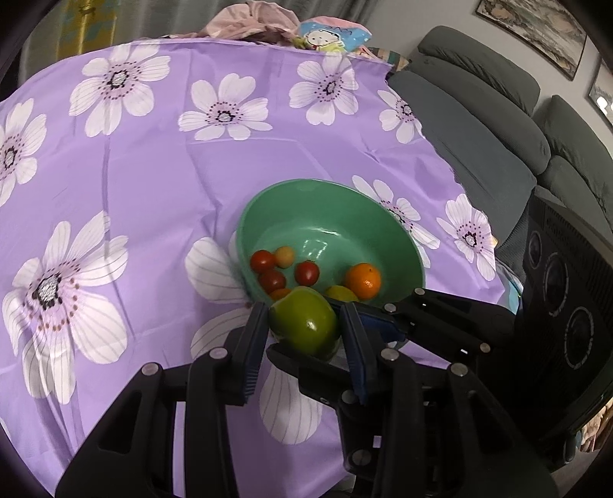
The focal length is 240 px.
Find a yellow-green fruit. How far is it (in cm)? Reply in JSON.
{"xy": [301, 318], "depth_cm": 10.6}
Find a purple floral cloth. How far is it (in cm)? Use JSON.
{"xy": [135, 154], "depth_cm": 32.3}
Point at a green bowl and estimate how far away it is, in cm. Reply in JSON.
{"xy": [335, 227], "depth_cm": 32.8}
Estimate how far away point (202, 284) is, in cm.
22.0
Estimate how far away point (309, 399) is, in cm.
16.9
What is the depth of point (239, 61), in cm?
42.0
